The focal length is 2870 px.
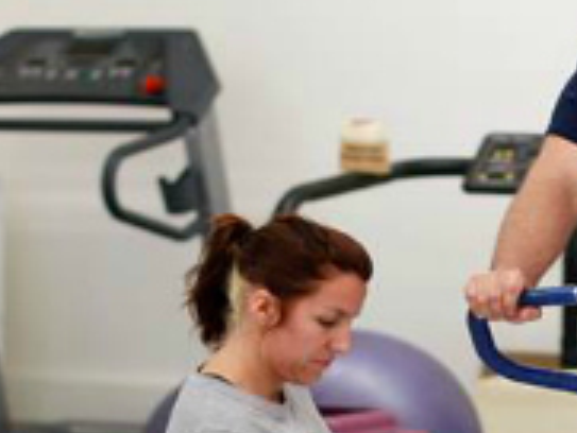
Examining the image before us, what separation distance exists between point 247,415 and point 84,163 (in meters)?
5.51

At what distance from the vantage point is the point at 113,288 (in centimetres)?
872

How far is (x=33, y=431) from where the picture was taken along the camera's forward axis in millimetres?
8368

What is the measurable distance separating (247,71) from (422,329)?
3.03ft

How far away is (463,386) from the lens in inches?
301

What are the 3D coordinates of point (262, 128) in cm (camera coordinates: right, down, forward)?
(-7, -25, 839)

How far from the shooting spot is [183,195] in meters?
7.84

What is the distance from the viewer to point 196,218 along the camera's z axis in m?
7.89

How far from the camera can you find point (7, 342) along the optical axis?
353 inches

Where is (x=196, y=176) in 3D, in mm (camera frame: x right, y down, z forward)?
(-249, -108, 7851)

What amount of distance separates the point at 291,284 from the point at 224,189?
15.3 ft

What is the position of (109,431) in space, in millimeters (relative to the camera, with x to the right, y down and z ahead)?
(-509, 616, 8270)

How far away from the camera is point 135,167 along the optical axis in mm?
8659

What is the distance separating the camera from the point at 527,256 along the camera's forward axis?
412 centimetres

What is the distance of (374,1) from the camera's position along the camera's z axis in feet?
26.8
